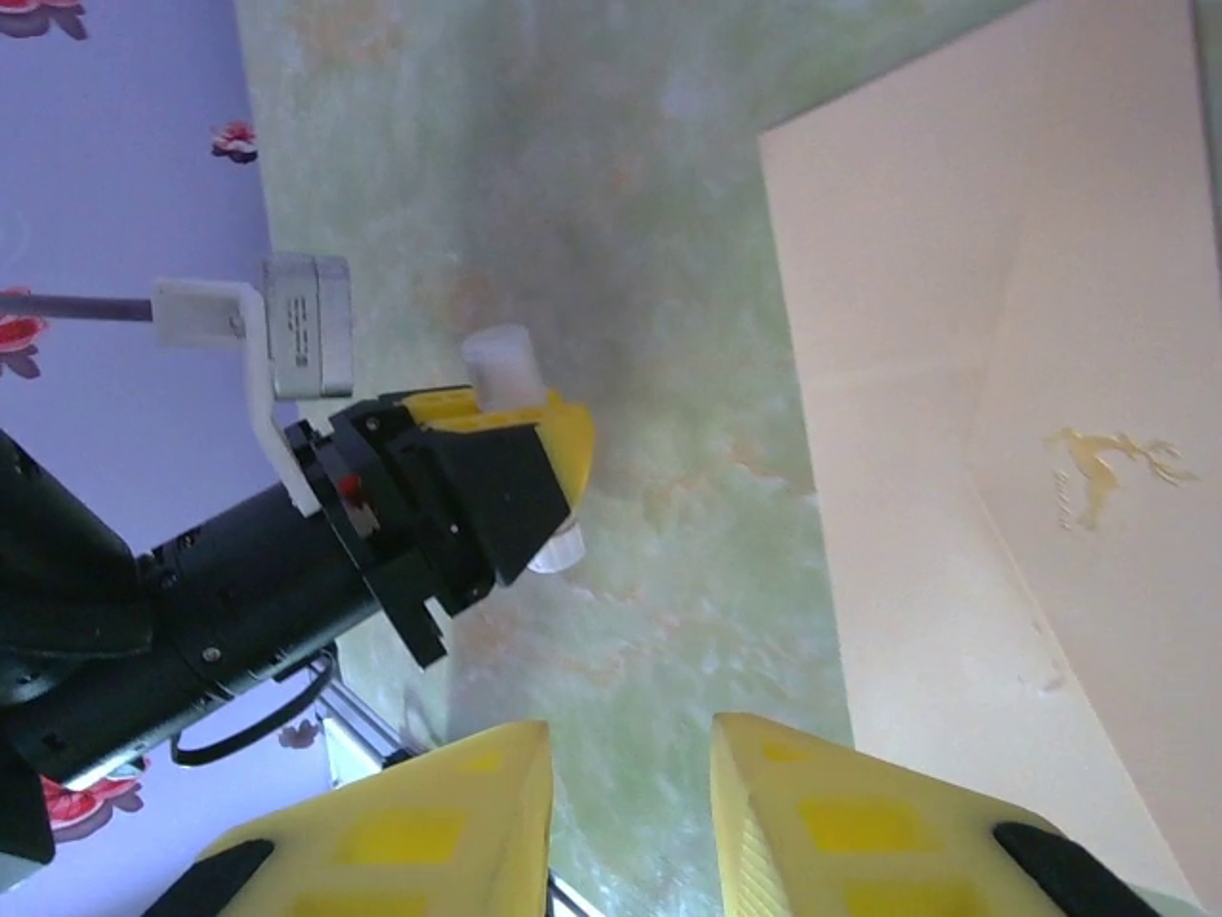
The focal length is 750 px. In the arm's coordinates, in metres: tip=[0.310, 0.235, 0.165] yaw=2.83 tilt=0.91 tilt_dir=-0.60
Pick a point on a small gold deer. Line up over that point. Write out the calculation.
Small gold deer: at (1083, 447)
Going straight down, the gripper lands at: (1086, 519)
Error right in the image: about -0.001 m
Error up in the image: about 0.017 m
Image right, in the arm's axes = (cos(yaw), sin(yaw)) = (cos(2.83), sin(2.83)) = (-0.952, 0.307)
Image up, in the arm's axes = (-sin(yaw), cos(yaw)) = (-0.307, -0.952)
Move = error right * image right + error up * image up = -0.001 * (-0.952, 0.307) + 0.017 * (-0.307, -0.952) = (-0.004, -0.016) m
Goal = tip + move = (0.310, 0.235) + (-0.004, -0.016) = (0.306, 0.219) m
Distance to move = sqrt((-0.004)^2 + (-0.016)^2) = 0.016 m
Lined up to begin with (within 0.02 m)? 0.016 < 0.02, so yes
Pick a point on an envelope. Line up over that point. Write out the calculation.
Envelope: at (995, 211)
Going straight down, the gripper lands at: (1086, 519)
Error right in the image: about -0.026 m
Error up in the image: about 0.076 m
Image right, in the arm's axes = (cos(yaw), sin(yaw)) = (cos(2.83), sin(2.83)) = (-0.952, 0.307)
Image up, in the arm's axes = (-sin(yaw), cos(yaw)) = (-0.307, -0.952)
Move = error right * image right + error up * image up = -0.026 * (-0.952, 0.307) + 0.076 * (-0.307, -0.952) = (0.001, -0.080) m
Goal = tip + move = (0.310, 0.235) + (0.001, -0.080) = (0.311, 0.155) m
Distance to move = sqrt(0.001^2 + (-0.080)^2) = 0.080 m
Lined up to begin with (within 0.02 m)? 0.080 >= 0.02, so no
